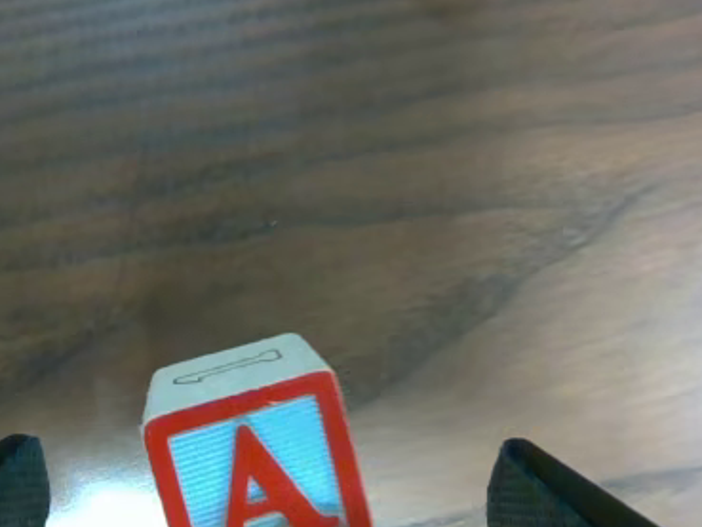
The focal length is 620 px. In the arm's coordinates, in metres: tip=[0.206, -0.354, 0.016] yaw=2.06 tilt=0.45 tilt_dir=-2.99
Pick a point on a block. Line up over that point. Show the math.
Block: at (248, 442)
Where the gripper would land: (257, 470)
Error right in the image ≈ -0.003 m
Error up in the image ≈ 0.007 m
Image right, in the arm's axes = (cos(yaw), sin(yaw)) = (cos(2.06), sin(2.06)) = (-0.470, 0.883)
Image up, in the arm's axes = (-sin(yaw), cos(yaw)) = (-0.883, -0.470)
Move = error right * image right + error up * image up = -0.003 * (-0.470, 0.883) + 0.007 * (-0.883, -0.470) = (-0.005, -0.006) m
Target = tip + move = (0.206, -0.354) + (-0.005, -0.006) = (0.201, -0.360) m
Length of the move = sqrt((-0.005)^2 + (-0.006)^2) = 0.008 m
Lined up already (within 0.02 m)? 0.008 < 0.02, so yes
